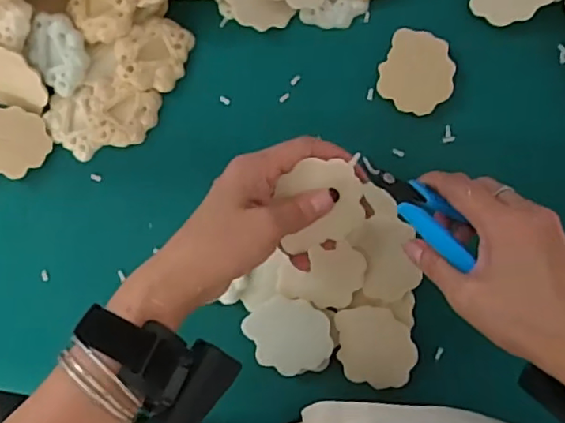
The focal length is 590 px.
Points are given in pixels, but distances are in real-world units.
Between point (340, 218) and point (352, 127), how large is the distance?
12.8 cm

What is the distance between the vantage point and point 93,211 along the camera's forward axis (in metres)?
0.500

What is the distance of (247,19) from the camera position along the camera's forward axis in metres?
0.468

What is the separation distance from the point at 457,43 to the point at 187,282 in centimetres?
29.1

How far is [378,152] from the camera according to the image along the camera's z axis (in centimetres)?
47.4

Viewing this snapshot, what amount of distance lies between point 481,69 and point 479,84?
12 millimetres

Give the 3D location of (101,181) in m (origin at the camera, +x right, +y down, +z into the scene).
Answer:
(-0.154, -0.026, 0.500)

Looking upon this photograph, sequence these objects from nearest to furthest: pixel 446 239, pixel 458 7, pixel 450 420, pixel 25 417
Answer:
pixel 25 417 → pixel 446 239 → pixel 450 420 → pixel 458 7

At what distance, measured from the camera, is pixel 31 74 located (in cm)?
48.5

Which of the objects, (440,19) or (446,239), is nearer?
(446,239)

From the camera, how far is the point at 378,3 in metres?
0.477

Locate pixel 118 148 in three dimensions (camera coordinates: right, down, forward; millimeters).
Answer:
(-140, -53, 500)

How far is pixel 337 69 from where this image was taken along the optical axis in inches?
18.92

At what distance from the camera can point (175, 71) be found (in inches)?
19.39

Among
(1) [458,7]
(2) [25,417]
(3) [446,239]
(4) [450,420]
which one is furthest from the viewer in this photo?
(1) [458,7]

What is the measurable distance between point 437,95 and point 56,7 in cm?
32.3

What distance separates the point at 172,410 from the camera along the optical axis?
34.8 cm

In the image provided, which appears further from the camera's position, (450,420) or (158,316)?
(450,420)

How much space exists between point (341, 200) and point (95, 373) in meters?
0.174

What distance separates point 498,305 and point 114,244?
320 millimetres

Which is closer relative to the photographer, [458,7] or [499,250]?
[499,250]

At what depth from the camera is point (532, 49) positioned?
0.455 meters

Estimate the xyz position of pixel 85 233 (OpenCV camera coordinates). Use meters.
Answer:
(-0.167, 0.018, 0.500)
